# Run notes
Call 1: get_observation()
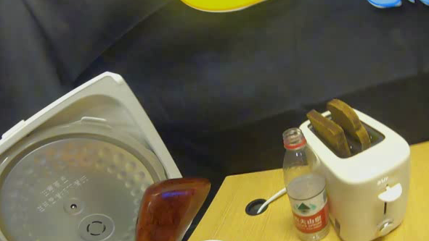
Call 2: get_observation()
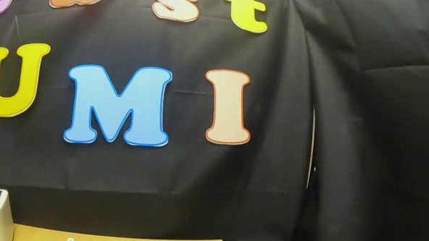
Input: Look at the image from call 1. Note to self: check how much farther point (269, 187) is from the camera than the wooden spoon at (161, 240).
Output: Just about 476mm.
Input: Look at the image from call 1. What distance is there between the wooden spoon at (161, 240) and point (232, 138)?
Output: Just about 521mm.
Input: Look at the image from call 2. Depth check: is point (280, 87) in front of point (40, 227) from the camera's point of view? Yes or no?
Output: No.
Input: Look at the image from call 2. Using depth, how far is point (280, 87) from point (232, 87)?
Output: About 212mm.
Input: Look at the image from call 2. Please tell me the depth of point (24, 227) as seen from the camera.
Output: That's 529mm.
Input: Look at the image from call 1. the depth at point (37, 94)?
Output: Somewhere near 612mm.
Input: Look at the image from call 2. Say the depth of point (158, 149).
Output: Roughly 755mm.
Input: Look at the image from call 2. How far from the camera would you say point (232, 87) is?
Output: Depth: 864mm.
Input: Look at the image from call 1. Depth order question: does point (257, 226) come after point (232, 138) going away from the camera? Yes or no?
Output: No.
